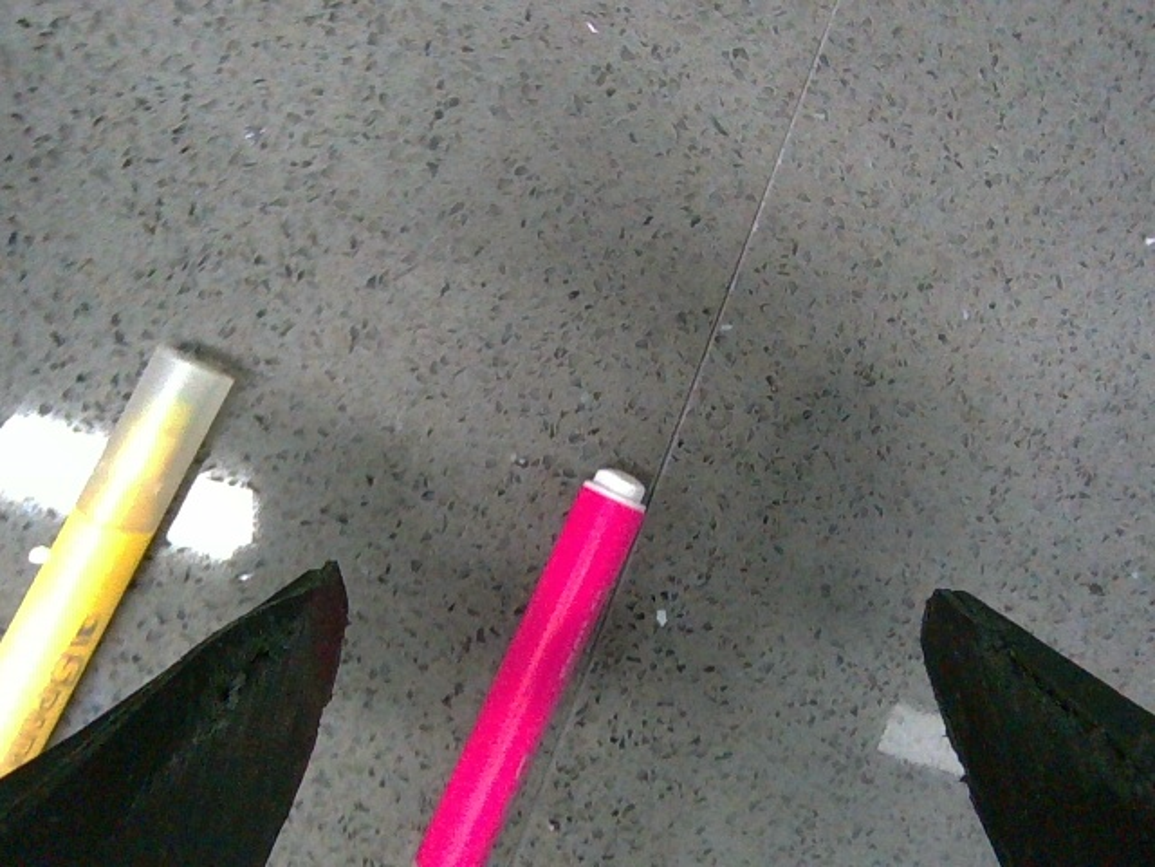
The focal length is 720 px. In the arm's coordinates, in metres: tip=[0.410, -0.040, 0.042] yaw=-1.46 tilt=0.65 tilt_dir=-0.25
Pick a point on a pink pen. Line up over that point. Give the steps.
Pink pen: at (603, 522)
Going straight down, the gripper lands at: (541, 563)
Offset right in the image ≈ 0.012 m
Offset up in the image ≈ 0.009 m
Image right, in the arm's axes = (cos(yaw), sin(yaw)) = (cos(-1.46), sin(-1.46)) = (0.111, -0.994)
Image up, in the arm's axes = (-sin(yaw), cos(yaw)) = (0.994, 0.111)
Move = offset right × image right + offset up × image up = 0.012 × (0.111, -0.994) + 0.009 × (0.994, 0.111) = (0.010, -0.011) m
Goal = tip + move = (0.410, -0.040) + (0.010, -0.011) = (0.420, -0.051) m
Distance to move = √(0.010² + (-0.011)²) = 0.015 m
Lined up already (within 0.02 m)? 0.015 < 0.02, so yes
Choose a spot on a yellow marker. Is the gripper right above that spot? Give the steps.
Yellow marker: at (69, 604)
Going straight down, the gripper lands at: (541, 563)
Offset right in the image ≈ -0.088 m
Offset up in the image ≈ -0.007 m
Image right, in the arm's axes = (cos(yaw), sin(yaw)) = (cos(-1.46), sin(-1.46)) = (0.111, -0.994)
Image up, in the arm's axes = (-sin(yaw), cos(yaw)) = (0.994, 0.111)
Move = offset right × image right + offset up × image up = -0.088 × (0.111, -0.994) + (-0.007) × (0.994, 0.111) = (-0.017, 0.087) m
Goal = tip + move = (0.410, -0.040) + (-0.017, 0.087) = (0.393, 0.047) m
Distance to move = √((-0.017)² + 0.087²) = 0.089 m
Lined up (within 0.02 m)? 0.089 ≥ 0.02, so no
